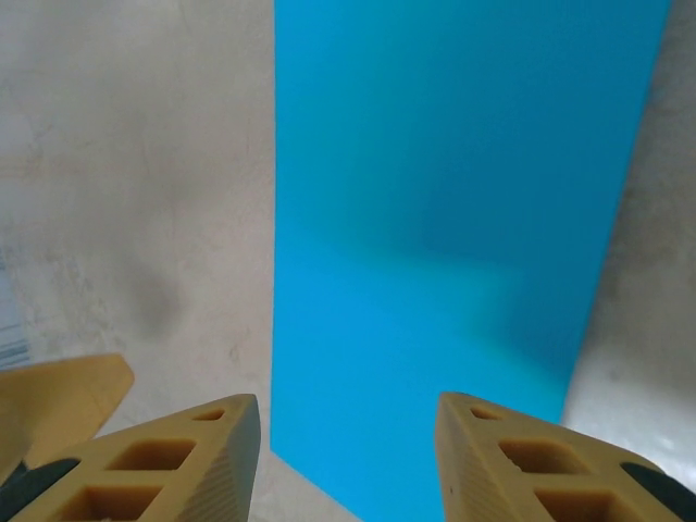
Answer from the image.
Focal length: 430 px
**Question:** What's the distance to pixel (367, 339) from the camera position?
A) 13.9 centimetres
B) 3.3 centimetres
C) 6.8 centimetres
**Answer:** A) 13.9 centimetres

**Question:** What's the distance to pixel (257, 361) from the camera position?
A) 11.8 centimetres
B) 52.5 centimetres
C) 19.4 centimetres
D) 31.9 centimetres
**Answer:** C) 19.4 centimetres

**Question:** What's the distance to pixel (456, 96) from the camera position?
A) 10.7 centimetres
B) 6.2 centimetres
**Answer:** A) 10.7 centimetres

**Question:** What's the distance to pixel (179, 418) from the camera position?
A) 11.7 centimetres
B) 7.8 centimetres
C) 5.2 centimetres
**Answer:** B) 7.8 centimetres

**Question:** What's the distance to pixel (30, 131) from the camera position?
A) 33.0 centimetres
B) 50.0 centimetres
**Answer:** A) 33.0 centimetres

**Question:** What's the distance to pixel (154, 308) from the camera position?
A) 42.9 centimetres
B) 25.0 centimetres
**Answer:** B) 25.0 centimetres

